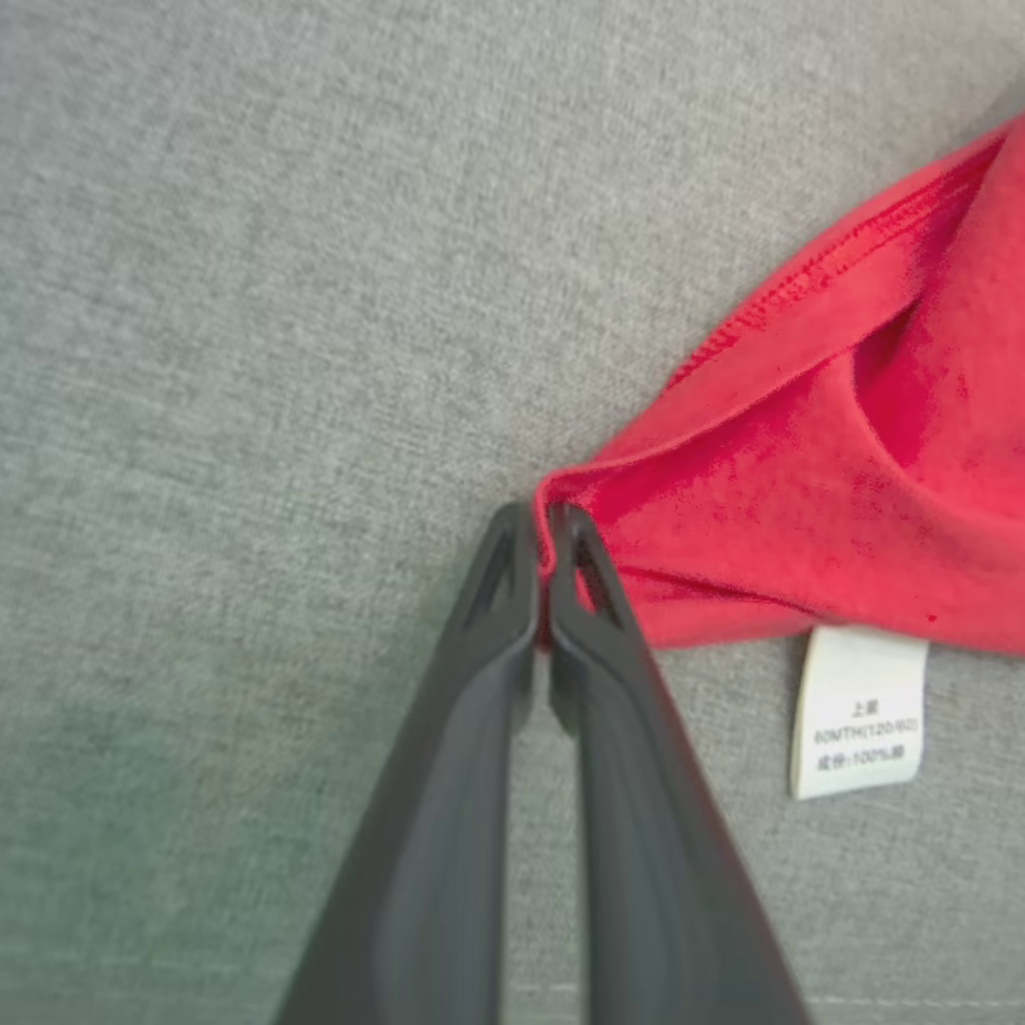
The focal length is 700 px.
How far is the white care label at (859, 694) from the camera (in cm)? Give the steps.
Real size ~ 2.8 cm
Edge pixels: (855, 790), (862, 628)
Size in pixels = sqrt((862 - 855)**2 + (790 - 628)**2) = 162 px
Distance from the camera = focal length * real size / size in pixels = 700 * 2.8 / 162 = 12.1 cm
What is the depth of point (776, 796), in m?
0.12
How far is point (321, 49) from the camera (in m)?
0.11
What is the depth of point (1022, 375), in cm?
12.6
